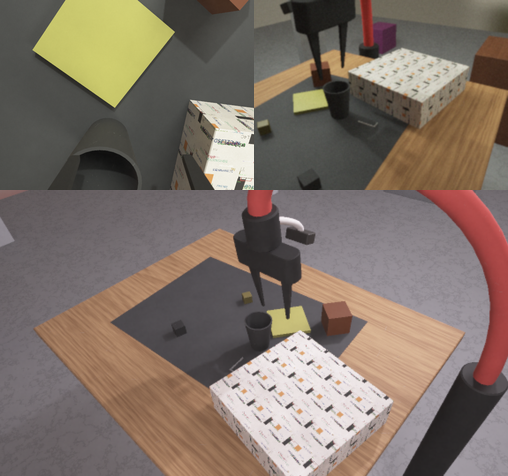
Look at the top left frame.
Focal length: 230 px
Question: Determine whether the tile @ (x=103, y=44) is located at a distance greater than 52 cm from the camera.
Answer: No.

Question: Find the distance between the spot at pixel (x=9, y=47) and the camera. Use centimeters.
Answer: Approximately 23.4 cm.

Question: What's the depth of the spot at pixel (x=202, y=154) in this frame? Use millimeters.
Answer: Approximately 197 mm.

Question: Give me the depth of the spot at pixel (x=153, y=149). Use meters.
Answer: Approximately 0.268 m.

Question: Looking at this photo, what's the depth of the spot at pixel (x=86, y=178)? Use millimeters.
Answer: Approximately 222 mm.

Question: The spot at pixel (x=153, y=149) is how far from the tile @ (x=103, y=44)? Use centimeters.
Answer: Approximately 13.3 cm.

